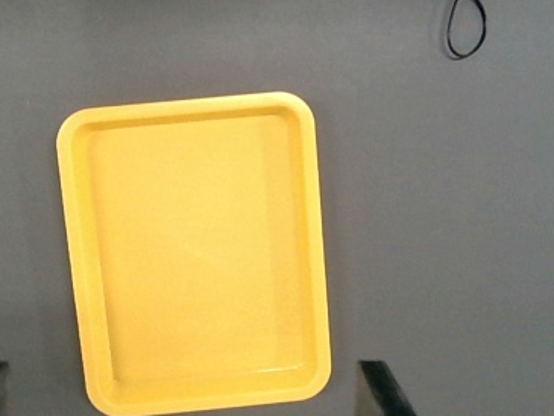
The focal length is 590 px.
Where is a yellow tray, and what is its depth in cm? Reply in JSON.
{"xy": [192, 196], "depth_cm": 63.9}
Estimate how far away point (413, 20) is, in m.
0.627
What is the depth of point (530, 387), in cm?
67.2
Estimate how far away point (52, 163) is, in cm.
63.6
